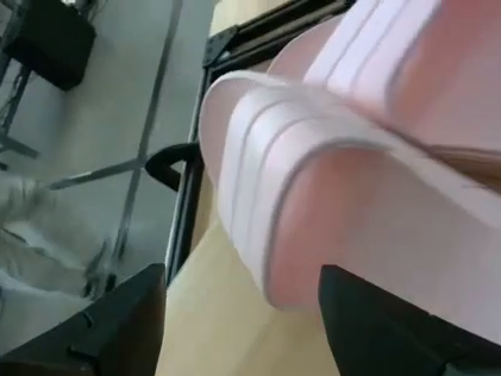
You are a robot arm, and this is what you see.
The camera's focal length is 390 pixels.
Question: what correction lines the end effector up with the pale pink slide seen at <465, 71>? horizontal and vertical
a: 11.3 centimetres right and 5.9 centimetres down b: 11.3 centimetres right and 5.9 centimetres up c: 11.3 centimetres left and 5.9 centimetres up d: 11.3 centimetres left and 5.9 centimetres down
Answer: b

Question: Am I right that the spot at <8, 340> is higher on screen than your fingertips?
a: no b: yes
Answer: a

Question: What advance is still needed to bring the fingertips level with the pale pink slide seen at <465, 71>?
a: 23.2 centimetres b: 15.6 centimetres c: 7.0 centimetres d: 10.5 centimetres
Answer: d

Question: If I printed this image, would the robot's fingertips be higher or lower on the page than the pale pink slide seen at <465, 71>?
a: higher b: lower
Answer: b

